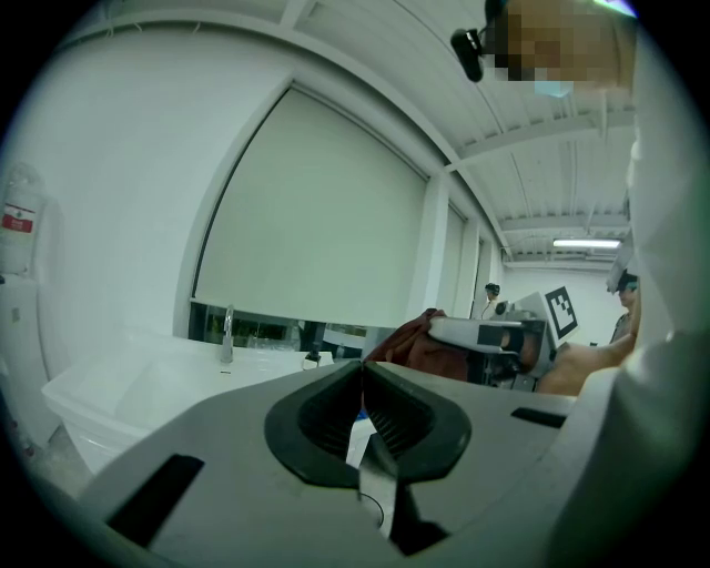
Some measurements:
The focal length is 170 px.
Looking at this photo, what's the depth of point (314, 221)? I need it in centimeters. Return JSON.
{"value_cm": 95}

Tell me if point (503, 332) is nearer to the camera than 8 centimeters. Return JSON.
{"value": false}

Where along the depth axis is point (442, 344), counting from the camera? I need it in centimeters. Return JSON.
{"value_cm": 15}

